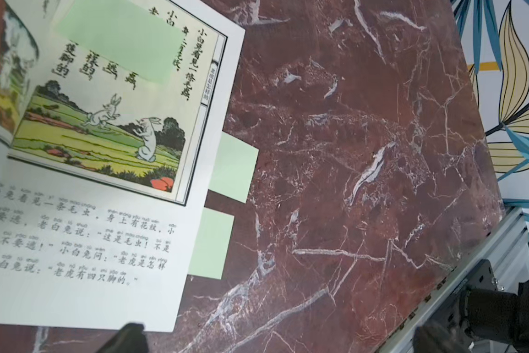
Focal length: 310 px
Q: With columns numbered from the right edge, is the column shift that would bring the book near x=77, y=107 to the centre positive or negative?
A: negative
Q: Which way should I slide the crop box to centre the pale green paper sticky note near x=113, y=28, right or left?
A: left
